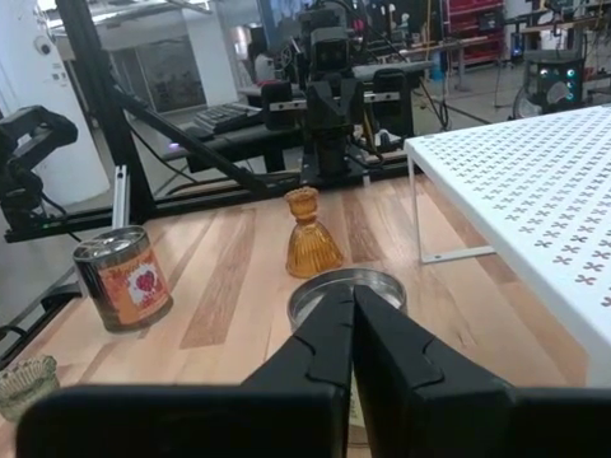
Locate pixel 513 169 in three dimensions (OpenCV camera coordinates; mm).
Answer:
(142, -40, 280)

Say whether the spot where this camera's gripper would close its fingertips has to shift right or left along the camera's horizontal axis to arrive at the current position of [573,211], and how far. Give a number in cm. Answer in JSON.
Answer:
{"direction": "right", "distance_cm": 12.4}

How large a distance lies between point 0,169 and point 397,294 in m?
0.77

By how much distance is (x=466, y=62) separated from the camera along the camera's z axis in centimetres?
417.6

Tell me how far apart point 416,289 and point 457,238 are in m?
0.12

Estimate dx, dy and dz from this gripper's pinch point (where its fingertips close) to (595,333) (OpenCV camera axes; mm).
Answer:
(82, 15, 24)

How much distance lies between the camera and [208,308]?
450 millimetres

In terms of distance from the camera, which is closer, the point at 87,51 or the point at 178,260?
the point at 178,260

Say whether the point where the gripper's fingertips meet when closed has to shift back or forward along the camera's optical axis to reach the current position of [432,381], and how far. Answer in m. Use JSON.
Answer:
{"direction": "back", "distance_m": 0.050}

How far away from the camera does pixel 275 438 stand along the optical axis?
36 mm

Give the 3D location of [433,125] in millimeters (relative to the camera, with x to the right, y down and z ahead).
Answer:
(1264, -1022, 4084)

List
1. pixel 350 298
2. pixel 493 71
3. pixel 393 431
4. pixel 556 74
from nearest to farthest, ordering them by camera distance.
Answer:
pixel 393 431
pixel 350 298
pixel 556 74
pixel 493 71

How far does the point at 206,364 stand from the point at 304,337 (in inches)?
12.54

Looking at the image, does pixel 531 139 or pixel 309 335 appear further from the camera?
pixel 531 139

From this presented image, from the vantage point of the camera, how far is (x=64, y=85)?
3517mm

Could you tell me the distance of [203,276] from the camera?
0.52 metres

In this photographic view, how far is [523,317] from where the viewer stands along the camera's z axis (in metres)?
0.34

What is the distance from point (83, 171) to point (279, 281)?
360.1 centimetres

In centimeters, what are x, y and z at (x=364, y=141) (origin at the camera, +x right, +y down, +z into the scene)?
(11.0, -16.2, 77.3)

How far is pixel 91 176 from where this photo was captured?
11.679ft

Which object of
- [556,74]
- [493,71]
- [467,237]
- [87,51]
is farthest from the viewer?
[493,71]

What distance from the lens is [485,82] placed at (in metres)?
4.20

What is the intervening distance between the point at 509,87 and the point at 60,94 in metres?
4.08

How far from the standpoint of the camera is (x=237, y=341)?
15.26 inches

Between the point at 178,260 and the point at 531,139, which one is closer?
the point at 531,139

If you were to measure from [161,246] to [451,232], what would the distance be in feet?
1.39

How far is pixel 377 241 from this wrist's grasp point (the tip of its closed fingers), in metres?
0.43
